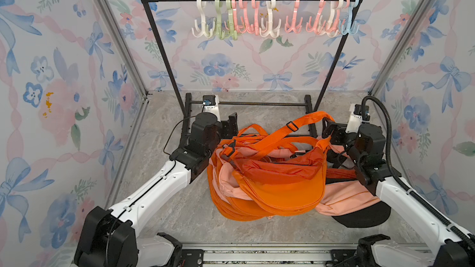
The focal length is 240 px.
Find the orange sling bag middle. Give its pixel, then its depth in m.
(230, 210), 0.832 m
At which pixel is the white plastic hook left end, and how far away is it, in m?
(206, 30), 0.735 m
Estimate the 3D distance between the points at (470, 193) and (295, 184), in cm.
53.9
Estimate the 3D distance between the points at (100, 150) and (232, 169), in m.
0.51
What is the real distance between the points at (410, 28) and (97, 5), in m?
1.21
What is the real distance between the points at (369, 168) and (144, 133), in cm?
90.3
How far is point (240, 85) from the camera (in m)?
1.25
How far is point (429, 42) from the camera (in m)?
0.90
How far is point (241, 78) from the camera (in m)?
1.21
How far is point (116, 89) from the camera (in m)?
1.03
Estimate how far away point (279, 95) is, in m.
1.23
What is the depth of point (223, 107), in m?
1.18
